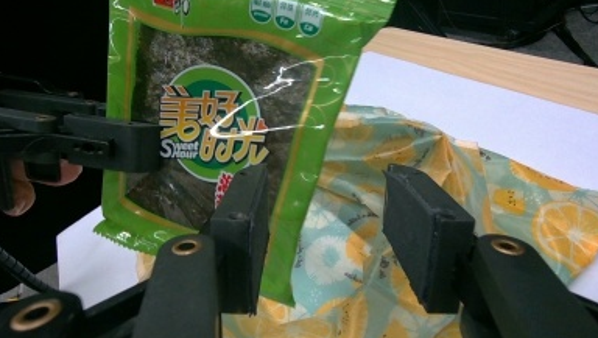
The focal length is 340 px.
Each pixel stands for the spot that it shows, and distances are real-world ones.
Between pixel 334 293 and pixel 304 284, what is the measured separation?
0.091 feet

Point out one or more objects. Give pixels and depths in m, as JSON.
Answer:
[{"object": "packet", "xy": [226, 106], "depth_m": 0.150}, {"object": "printed bag", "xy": [467, 193], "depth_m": 0.208}]

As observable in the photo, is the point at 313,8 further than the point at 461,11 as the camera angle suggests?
No

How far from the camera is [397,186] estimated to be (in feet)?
0.27

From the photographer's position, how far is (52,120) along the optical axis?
145mm

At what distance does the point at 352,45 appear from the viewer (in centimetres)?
13.1

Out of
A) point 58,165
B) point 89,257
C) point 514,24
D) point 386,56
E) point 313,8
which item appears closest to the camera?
point 313,8

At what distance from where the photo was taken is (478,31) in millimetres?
1477

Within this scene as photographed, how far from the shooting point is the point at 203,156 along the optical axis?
156 mm

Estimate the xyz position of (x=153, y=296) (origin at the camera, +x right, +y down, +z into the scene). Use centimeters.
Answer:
(-2.5, 2.2, 5.7)

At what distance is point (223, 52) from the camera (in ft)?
0.47

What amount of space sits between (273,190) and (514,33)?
1638 millimetres

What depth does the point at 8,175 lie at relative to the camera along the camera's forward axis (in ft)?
0.51

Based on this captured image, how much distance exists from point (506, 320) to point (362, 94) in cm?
40.4

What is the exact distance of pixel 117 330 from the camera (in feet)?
0.21

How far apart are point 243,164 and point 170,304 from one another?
101 millimetres

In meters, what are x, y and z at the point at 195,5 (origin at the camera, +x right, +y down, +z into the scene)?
(-0.042, -0.067, 0.138)

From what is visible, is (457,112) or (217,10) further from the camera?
(457,112)
